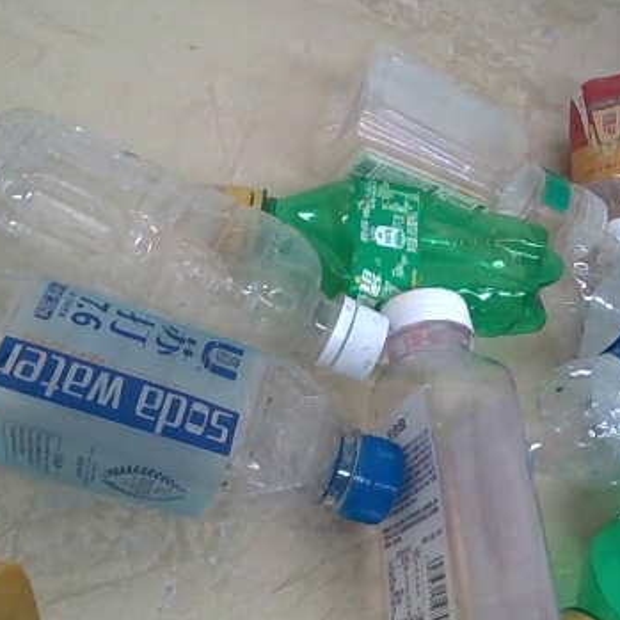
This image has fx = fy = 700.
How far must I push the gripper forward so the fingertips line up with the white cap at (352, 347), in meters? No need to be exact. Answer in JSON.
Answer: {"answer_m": 0.17}
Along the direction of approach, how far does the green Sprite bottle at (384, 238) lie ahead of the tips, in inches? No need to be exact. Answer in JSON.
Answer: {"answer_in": 9}
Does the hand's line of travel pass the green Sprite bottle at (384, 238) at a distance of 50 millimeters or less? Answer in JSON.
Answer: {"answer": true}
